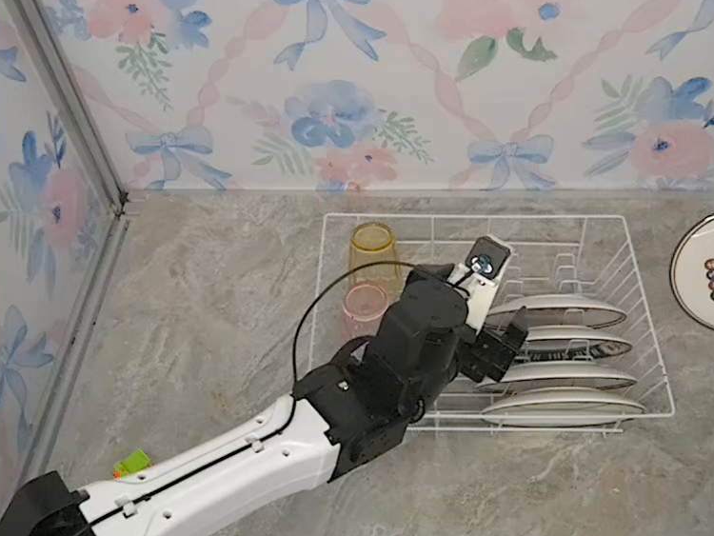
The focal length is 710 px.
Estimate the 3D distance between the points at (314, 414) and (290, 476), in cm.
4.9
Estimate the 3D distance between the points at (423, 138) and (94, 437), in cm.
66.6
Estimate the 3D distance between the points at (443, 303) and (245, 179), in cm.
75.7
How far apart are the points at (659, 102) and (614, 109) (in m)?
0.068
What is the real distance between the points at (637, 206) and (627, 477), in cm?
49.7
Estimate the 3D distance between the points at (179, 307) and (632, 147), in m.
0.781
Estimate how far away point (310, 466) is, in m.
0.528
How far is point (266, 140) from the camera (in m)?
1.180
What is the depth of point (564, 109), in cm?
113.4
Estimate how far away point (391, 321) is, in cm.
56.5
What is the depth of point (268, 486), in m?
0.510
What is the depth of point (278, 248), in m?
1.159
